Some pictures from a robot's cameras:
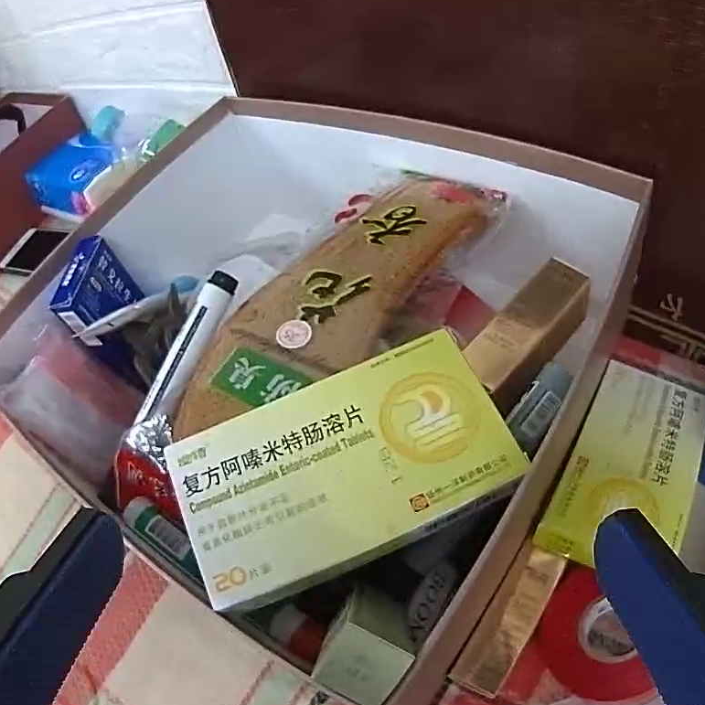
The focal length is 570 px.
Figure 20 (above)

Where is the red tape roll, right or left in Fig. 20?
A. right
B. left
A.
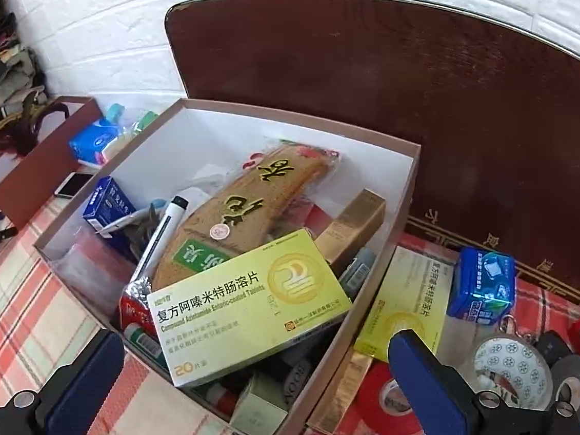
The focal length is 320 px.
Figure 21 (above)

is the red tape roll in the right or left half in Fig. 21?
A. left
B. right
B.
